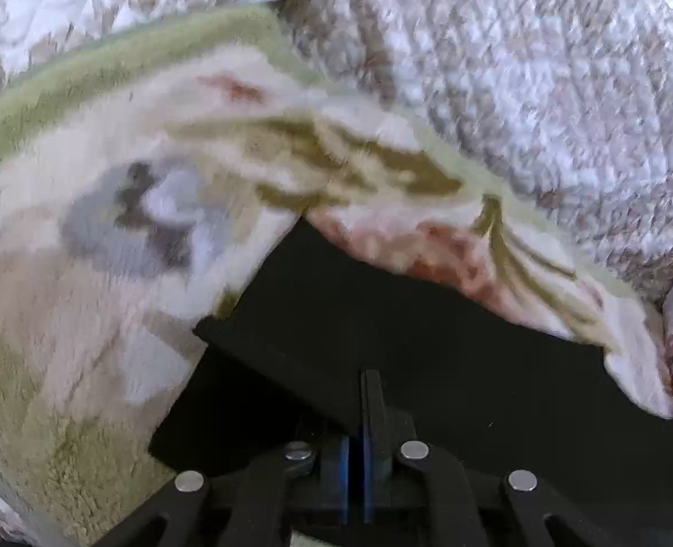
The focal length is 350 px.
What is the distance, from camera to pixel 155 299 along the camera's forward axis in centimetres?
13.5

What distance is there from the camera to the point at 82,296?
0.122 meters

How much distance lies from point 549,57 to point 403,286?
41.9 cm

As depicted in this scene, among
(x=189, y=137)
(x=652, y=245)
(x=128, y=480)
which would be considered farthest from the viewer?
(x=652, y=245)

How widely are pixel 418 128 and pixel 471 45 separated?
6.02 inches

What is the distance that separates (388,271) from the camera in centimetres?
23.1

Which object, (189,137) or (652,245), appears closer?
(189,137)

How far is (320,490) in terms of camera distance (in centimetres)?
6.8

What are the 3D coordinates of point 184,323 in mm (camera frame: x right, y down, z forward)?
(-67, 21, 142)

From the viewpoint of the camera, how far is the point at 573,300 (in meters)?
0.333

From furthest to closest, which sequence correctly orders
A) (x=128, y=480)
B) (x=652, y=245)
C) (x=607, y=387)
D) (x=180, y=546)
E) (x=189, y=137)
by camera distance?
(x=652, y=245) → (x=607, y=387) → (x=189, y=137) → (x=128, y=480) → (x=180, y=546)

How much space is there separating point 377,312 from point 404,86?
33.8 centimetres

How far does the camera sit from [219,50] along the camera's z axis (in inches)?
10.42

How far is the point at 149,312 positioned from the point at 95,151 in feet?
0.392

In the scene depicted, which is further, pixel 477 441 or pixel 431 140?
pixel 431 140

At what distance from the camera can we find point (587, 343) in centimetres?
27.6

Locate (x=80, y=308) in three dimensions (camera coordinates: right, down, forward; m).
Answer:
(-0.109, 0.013, 0.119)

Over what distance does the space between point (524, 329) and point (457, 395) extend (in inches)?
4.14

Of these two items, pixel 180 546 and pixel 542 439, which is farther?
pixel 542 439

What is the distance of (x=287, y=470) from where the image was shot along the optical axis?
0.070 m

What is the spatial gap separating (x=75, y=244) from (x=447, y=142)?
0.445m

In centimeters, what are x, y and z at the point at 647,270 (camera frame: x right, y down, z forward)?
(58.8, -1.5, 46.9)

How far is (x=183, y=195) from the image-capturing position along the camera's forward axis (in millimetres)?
170
